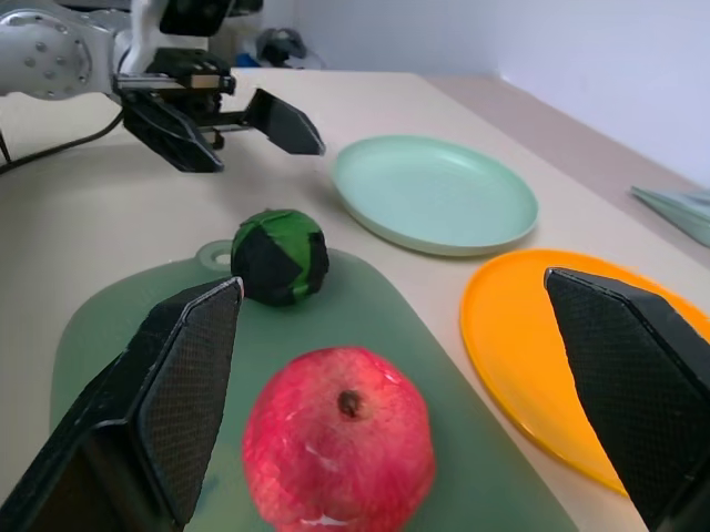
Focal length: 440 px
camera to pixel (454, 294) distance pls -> 32 cm
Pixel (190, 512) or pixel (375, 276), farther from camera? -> Pixel (375, 276)
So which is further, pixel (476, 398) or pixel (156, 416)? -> Pixel (476, 398)
